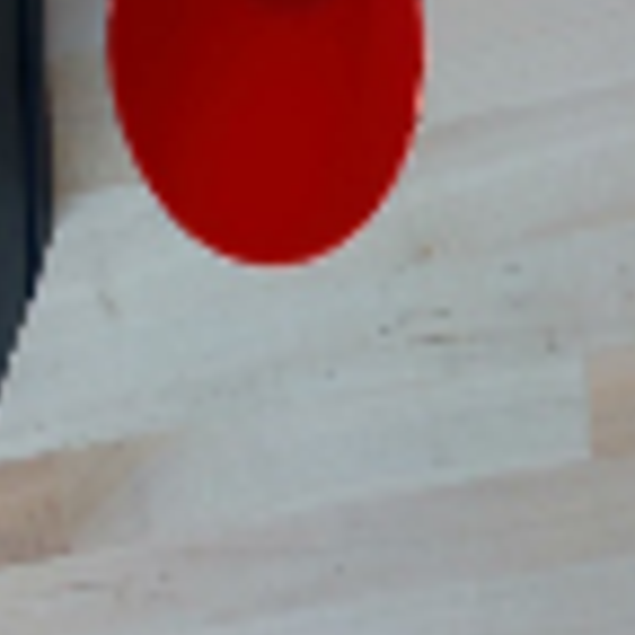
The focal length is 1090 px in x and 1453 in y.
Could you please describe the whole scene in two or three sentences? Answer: A smooth, rounded red object reaches into view from the top edge, above a pale surface with a wood-grain look. Part of a dark object with a curved edge shows at the upper left. The rest of the surface looks clear, apart from a few small dark specks and some browner patches.
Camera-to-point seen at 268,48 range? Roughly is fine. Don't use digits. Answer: Thirty centimetres.
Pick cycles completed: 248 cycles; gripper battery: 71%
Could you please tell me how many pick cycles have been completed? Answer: 248 cycles
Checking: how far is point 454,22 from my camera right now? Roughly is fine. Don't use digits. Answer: Thirty-three centimetres.
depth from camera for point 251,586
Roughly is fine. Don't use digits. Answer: Forty centimetres.
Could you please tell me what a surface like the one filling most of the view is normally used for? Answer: Supporting things placed on it
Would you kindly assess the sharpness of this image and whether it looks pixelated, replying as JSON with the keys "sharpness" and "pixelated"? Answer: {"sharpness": "blurry", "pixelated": true}
